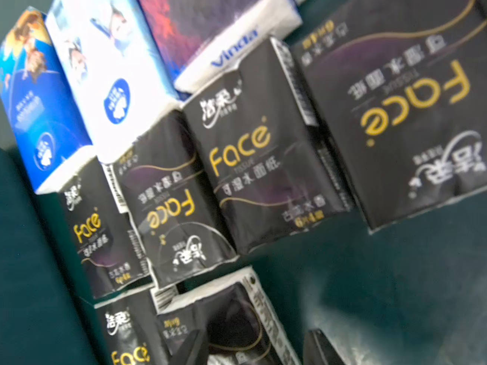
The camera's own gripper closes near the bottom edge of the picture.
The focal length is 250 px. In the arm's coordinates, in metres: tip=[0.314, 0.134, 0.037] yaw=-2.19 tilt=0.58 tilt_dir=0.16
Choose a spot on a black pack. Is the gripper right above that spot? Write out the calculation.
Black pack: pixel (425, 109)
Going straight down, the gripper lands at: (248, 347)
Gap right in the image ~ 0.053 m
Gap up in the image ~ 0.077 m
Image right, in the arm's axes = (cos(yaw), sin(yaw)) = (cos(-2.19), sin(-2.19)) = (-0.580, -0.814)
Image up, in the arm's axes = (-sin(yaw), cos(yaw)) = (0.814, -0.580)
Move = gap right * image right + gap up * image up = 0.053 * (-0.580, -0.814) + 0.077 * (0.814, -0.580) = (0.032, -0.088) m
Target = tip + move = (0.314, 0.134) + (0.032, -0.088) = (0.346, 0.046) m
Distance to move = sqrt(0.032**2 + (-0.088)**2) = 0.094 m
Lined up (within 0.02 m)? 0.094 >= 0.02, so no
